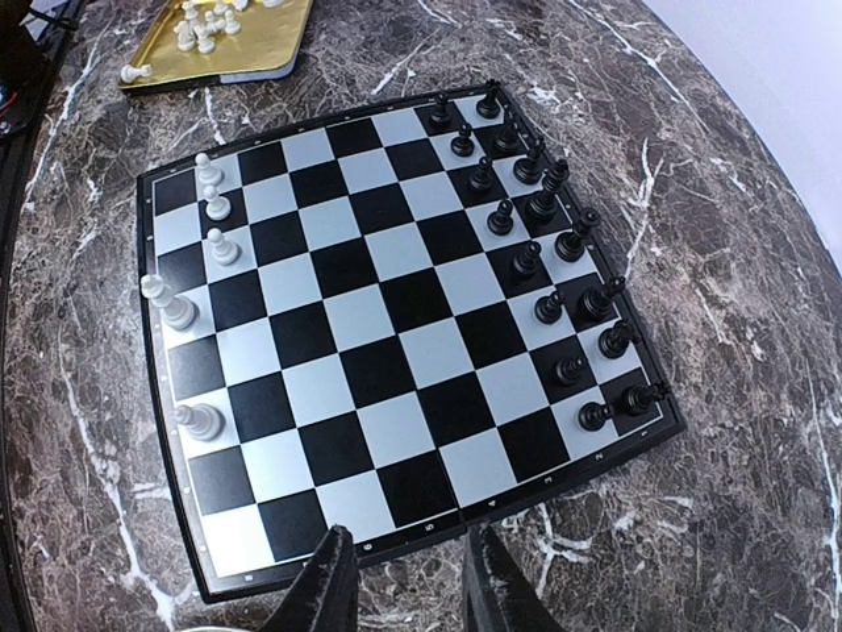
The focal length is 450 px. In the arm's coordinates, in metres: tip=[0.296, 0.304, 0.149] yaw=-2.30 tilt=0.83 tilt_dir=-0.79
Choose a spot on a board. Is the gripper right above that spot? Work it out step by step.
Board: pixel (372, 354)
Going straight down, the gripper lands at: (396, 517)
Error right in the image: about -0.013 m
Error up in the image: about 0.084 m
Image right, in the arm's axes = (cos(yaw), sin(yaw)) = (cos(-2.30), sin(-2.30)) = (-0.666, -0.746)
Image up, in the arm's axes = (-sin(yaw), cos(yaw)) = (0.746, -0.666)
Move = error right * image right + error up * image up = -0.013 * (-0.666, -0.746) + 0.084 * (0.746, -0.666) = (0.071, -0.046) m
Target = tip + move = (0.296, 0.304) + (0.071, -0.046) = (0.367, 0.258) m
Distance to move = sqrt(0.071^2 + (-0.046)^2) = 0.085 m
Lined up (within 0.02 m)? 0.085 >= 0.02, so no
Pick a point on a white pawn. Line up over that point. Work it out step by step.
White pawn: pixel (179, 310)
Going straight down, the gripper lands at: (396, 517)
Error right in the image: about -0.120 m
Error up in the image: about 0.103 m
Image right, in the arm's axes = (cos(yaw), sin(yaw)) = (cos(-2.30), sin(-2.30)) = (-0.666, -0.746)
Image up, in the arm's axes = (-sin(yaw), cos(yaw)) = (0.746, -0.666)
Move = error right * image right + error up * image up = -0.120 * (-0.666, -0.746) + 0.103 * (0.746, -0.666) = (0.157, 0.021) m
Target = tip + move = (0.296, 0.304) + (0.157, 0.021) = (0.453, 0.325) m
Distance to move = sqrt(0.157^2 + 0.021^2) = 0.158 m
Lined up before moving (within 0.02 m)? 0.158 >= 0.02, so no
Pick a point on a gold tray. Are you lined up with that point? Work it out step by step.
Gold tray: pixel (265, 46)
Going straight down, the gripper lands at: (396, 517)
Error right in the image: about -0.123 m
Error up in the image: about 0.372 m
Image right, in the arm's axes = (cos(yaw), sin(yaw)) = (cos(-2.30), sin(-2.30)) = (-0.666, -0.746)
Image up, in the arm's axes = (-sin(yaw), cos(yaw)) = (0.746, -0.666)
Move = error right * image right + error up * image up = -0.123 * (-0.666, -0.746) + 0.372 * (0.746, -0.666) = (0.359, -0.156) m
Target = tip + move = (0.296, 0.304) + (0.359, -0.156) = (0.655, 0.148) m
Distance to move = sqrt(0.359^2 + (-0.156)^2) = 0.391 m
Lined up (within 0.02 m)? 0.391 >= 0.02, so no
